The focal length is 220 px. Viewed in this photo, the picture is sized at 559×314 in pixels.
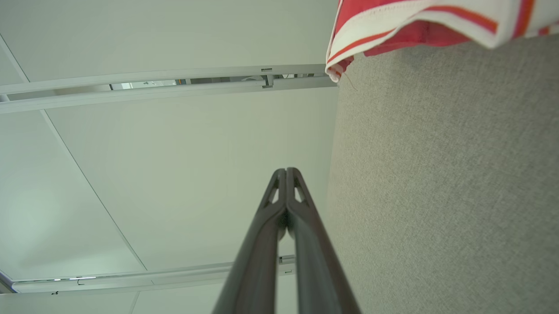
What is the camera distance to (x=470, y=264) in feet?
0.521

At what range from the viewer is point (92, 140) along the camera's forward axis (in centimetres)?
77.9

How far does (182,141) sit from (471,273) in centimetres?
85.2

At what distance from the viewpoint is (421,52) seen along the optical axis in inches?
7.59

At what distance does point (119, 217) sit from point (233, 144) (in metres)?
0.649

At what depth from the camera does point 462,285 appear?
16.7cm

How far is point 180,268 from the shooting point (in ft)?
3.989

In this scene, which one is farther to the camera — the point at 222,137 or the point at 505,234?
the point at 222,137

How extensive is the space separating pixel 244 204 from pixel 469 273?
93.7 cm

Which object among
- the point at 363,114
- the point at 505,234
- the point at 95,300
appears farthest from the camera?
the point at 95,300

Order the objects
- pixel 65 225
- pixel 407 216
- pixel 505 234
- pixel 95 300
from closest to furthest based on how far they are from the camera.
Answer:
pixel 505 234 → pixel 407 216 → pixel 65 225 → pixel 95 300

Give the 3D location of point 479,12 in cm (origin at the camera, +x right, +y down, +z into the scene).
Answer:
(8.0, -5.8, 8.3)

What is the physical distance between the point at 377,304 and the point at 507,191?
0.793 ft

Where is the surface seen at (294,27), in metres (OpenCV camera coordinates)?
(0.045, -0.397, 0.663)

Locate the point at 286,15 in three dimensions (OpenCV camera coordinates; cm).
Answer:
(2.0, -42.1, 64.4)

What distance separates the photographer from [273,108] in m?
0.801

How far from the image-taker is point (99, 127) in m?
0.759

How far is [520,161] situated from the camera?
0.122 m

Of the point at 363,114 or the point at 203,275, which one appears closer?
the point at 363,114

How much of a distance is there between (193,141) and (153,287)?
0.945 metres

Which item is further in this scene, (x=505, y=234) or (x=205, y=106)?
(x=205, y=106)

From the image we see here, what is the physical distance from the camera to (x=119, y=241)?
105.7cm

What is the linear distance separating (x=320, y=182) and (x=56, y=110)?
1.030m
